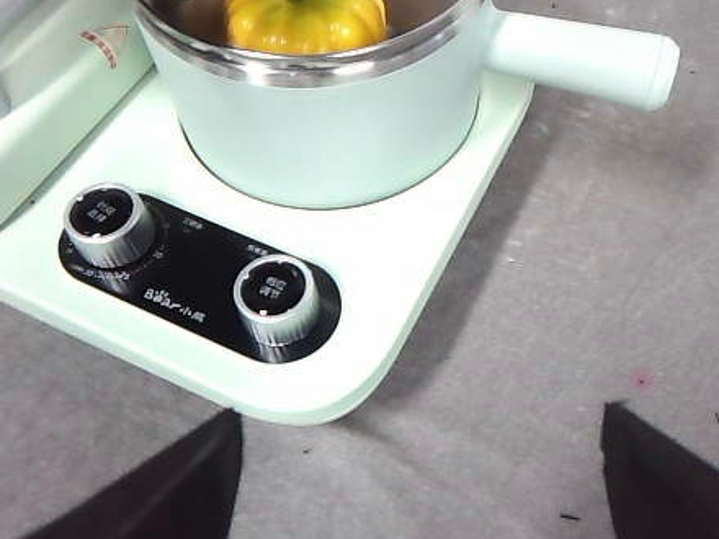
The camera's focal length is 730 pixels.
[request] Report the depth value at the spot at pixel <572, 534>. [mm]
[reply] I'd estimate 318 millimeters.
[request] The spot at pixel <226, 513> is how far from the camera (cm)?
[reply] Somewhere near 11.7 centimeters.
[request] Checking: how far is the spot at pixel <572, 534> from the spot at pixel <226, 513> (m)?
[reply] Close to 0.244 meters.
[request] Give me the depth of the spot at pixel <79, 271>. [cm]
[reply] I'd say 33.5 centimeters.
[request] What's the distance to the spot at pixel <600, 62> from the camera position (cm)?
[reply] Depth: 30.5 centimeters.
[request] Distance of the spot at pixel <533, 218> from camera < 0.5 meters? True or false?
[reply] True.
